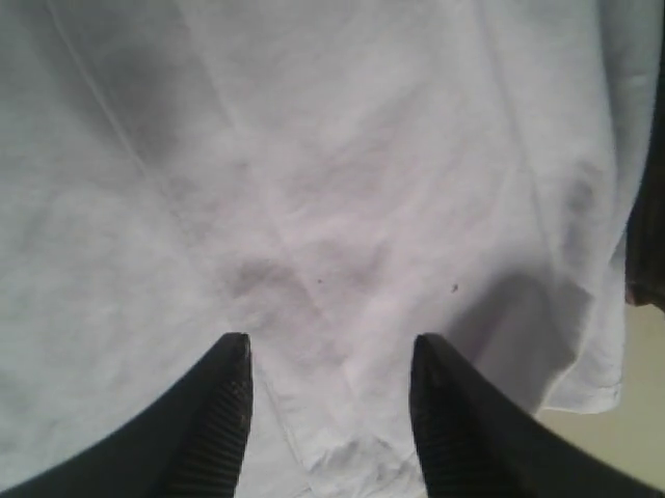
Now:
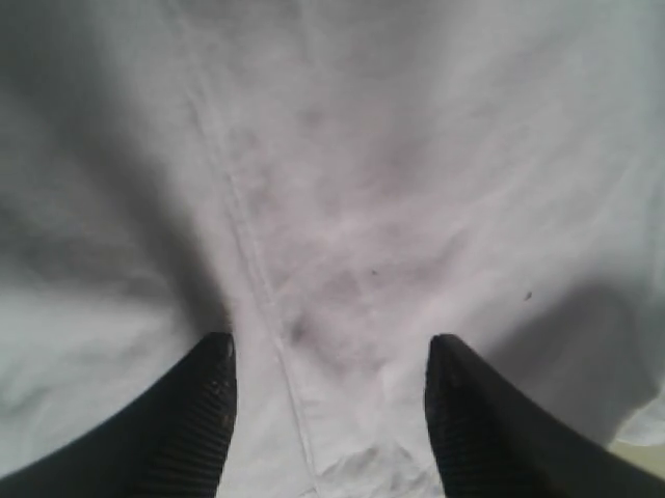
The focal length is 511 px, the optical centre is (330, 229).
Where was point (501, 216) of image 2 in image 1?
[414, 224]
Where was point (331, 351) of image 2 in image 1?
[297, 351]
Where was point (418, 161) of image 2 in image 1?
[335, 188]
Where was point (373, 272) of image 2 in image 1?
[319, 280]
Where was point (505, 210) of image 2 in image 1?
[416, 218]
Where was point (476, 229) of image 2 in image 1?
[396, 237]
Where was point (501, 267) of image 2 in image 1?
[426, 266]
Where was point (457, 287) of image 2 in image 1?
[393, 287]
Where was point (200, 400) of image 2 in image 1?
on the gripper
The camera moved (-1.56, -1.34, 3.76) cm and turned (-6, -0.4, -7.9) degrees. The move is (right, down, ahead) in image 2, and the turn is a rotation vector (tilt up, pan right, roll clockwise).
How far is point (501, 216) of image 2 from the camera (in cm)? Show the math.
In image 1: (414, 224)
Lens distortion: small
With the camera's turn undone = (414, 224) rotated by (6, 0.4, 7.9) degrees = (422, 182)
Disparity in x = 422 − 501 = -79 px
Pixels from centre = 422 − 330 = 92 px
Depth = (focal length × move right − pixels from centre × move ahead) / disparity = (511 × (-1.56) − 92 × 3.76) / (-79) = (-797.16 − 345.92) / (-79) = -1143.08 / (-79) = 14.5 cm
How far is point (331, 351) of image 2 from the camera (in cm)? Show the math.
In image 1: (297, 351)
Lens distortion: small
With the camera's turn undone = (297, 351) rotated by (6, 0.4, 7.9) degrees = (289, 290)
Disparity in y = 290 − 351 = -61 px
Pixels from centre = 290 − 229 = 61 px
Depth = (focal length × move down − pixels from centre × move ahead) / disparity = (511 × (-1.34) − 61 × 3.76) / (-61) = (-684.74 − 229.36) / (-61) = -914.1 / (-61) = 15.0 cm
